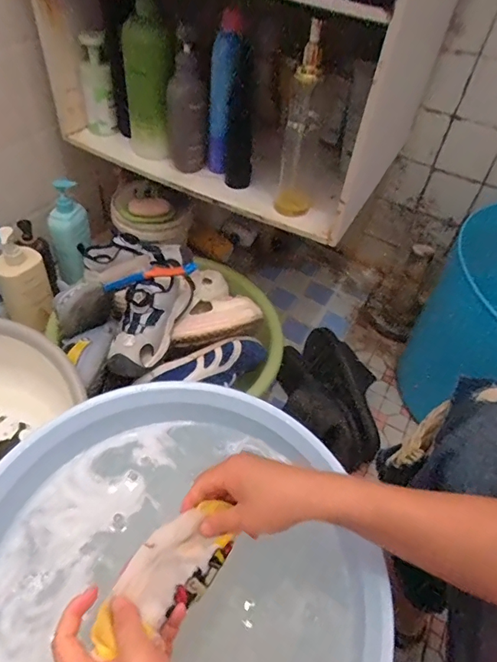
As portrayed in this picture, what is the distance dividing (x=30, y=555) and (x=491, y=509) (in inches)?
16.21

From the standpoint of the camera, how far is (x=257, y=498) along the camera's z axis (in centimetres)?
36.4

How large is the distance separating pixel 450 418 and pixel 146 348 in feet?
1.349

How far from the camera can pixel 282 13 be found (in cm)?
53.4

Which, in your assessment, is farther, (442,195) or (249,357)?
(442,195)

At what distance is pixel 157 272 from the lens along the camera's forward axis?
65.9cm

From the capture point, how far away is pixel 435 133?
3.005ft

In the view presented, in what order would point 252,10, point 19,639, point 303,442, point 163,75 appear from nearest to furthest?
point 19,639
point 303,442
point 252,10
point 163,75

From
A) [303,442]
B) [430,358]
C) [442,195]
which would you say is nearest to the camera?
[303,442]

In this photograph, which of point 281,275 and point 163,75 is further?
point 281,275

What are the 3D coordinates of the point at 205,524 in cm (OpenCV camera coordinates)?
(-3.8, 17.3, 38.8)

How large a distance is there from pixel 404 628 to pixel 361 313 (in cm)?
65.3

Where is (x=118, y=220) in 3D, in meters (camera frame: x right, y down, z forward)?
(-0.281, -0.240, 0.944)

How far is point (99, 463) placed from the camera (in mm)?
488

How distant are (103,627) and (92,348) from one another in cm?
42.2

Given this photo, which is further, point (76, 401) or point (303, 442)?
point (76, 401)

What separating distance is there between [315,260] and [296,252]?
0.059m

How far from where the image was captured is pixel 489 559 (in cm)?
31.9

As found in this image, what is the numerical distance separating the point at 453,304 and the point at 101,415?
2.258 feet

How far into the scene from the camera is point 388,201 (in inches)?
41.23

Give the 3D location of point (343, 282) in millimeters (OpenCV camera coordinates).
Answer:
(252, -129, 1156)

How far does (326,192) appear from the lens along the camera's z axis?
78.9 centimetres

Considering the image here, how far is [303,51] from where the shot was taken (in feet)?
1.839
